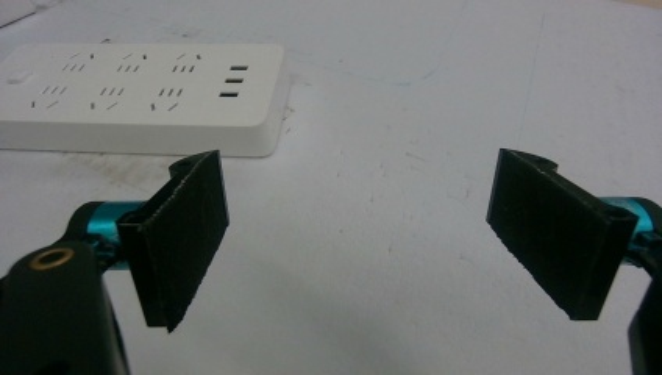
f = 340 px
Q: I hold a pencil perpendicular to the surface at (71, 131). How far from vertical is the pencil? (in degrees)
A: 88 deg
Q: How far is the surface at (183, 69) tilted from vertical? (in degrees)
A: 90 deg
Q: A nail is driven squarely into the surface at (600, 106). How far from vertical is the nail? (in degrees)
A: 0 deg
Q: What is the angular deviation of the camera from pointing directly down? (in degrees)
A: 35 deg
